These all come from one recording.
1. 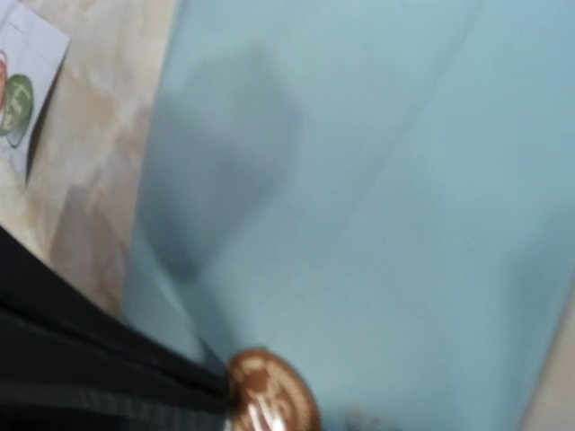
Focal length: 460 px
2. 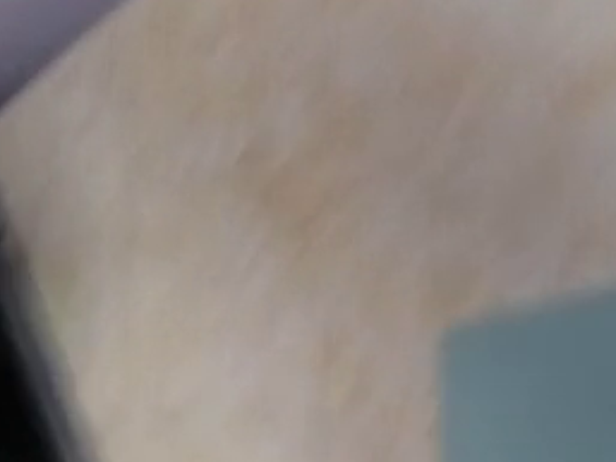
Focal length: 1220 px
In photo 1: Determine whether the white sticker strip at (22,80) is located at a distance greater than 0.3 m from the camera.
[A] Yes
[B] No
B
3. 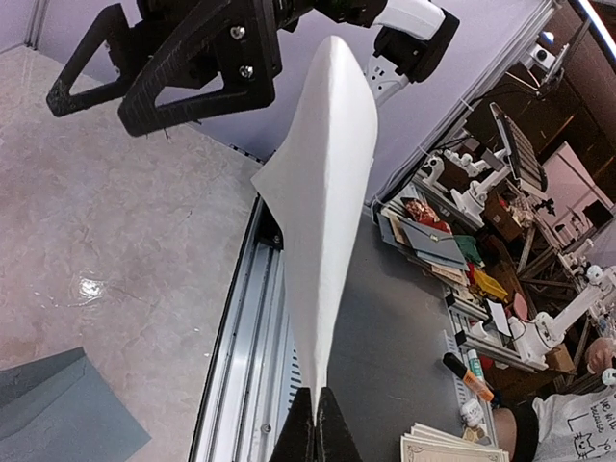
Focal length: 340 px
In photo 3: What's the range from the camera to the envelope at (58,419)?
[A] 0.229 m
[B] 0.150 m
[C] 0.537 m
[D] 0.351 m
A
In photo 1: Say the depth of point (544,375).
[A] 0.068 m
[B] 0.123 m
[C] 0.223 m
A
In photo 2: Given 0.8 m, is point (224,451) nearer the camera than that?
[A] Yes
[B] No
A
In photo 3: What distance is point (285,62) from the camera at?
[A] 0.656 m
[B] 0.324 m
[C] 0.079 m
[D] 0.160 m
A
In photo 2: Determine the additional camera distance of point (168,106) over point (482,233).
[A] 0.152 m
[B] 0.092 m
A
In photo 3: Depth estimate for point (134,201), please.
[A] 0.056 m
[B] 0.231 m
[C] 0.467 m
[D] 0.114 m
C
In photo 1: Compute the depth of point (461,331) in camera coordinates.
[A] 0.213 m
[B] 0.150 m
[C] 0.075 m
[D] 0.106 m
C
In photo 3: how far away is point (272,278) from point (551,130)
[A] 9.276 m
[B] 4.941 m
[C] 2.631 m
B
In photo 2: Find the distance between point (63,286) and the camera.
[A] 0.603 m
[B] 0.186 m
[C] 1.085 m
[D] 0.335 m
A
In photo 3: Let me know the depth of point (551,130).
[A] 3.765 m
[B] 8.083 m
A
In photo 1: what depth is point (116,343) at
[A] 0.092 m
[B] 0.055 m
A
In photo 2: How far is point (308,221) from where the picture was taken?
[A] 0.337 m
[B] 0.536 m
B
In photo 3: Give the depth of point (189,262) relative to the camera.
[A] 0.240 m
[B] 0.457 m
B
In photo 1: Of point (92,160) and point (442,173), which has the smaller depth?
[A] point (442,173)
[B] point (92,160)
A
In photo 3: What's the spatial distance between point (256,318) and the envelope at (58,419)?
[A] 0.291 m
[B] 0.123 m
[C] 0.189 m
A
